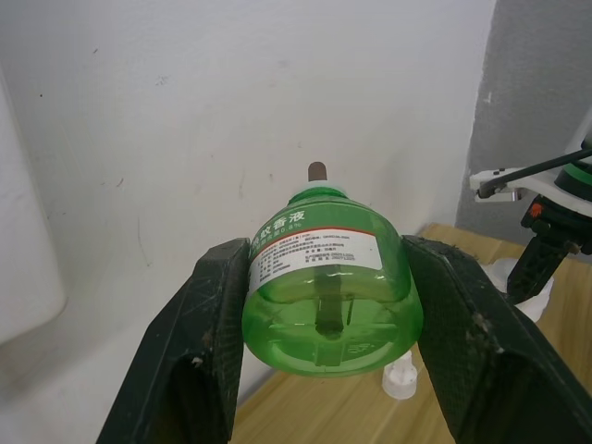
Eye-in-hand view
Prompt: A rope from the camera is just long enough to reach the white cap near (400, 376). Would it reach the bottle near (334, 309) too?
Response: yes

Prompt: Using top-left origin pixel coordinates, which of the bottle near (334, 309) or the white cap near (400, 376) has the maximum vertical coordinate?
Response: the white cap

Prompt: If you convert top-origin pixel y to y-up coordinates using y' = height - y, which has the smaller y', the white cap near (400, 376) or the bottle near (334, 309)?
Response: the white cap

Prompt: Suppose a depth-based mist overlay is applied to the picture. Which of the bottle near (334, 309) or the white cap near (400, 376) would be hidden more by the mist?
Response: the white cap

